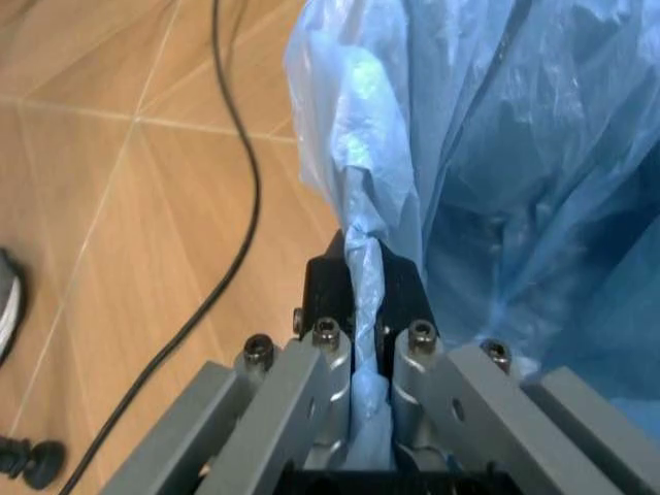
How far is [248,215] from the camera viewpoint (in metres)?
0.378

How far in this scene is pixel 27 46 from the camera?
51.0 centimetres

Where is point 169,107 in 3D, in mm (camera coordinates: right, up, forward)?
(-210, 141, 437)

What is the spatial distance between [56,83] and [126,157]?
176mm

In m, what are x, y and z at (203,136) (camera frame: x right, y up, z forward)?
(-0.157, 0.106, 0.416)

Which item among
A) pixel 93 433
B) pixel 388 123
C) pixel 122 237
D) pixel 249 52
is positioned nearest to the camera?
pixel 388 123

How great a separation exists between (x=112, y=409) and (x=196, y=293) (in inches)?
4.65

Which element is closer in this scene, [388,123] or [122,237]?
[388,123]

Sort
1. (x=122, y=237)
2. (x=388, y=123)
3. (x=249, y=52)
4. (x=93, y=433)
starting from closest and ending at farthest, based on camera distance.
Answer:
1. (x=388, y=123)
2. (x=93, y=433)
3. (x=122, y=237)
4. (x=249, y=52)

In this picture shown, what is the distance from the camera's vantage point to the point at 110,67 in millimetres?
473

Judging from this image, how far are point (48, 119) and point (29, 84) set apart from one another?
0.237 feet

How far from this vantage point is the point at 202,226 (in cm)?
38.1

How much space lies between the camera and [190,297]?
35.9 cm

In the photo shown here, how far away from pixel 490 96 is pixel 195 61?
0.416 m

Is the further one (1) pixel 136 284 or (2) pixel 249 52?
(2) pixel 249 52

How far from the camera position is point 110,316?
1.199 feet

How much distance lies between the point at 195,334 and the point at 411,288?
29.6cm

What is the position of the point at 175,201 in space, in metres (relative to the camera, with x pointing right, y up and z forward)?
(-0.182, 0.043, 0.395)

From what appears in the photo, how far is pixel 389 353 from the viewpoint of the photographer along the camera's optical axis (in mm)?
97

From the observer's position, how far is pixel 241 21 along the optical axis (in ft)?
1.519

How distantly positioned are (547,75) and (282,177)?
0.277 meters

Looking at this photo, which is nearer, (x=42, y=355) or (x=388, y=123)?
(x=388, y=123)

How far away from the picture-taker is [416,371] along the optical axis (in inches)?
3.49
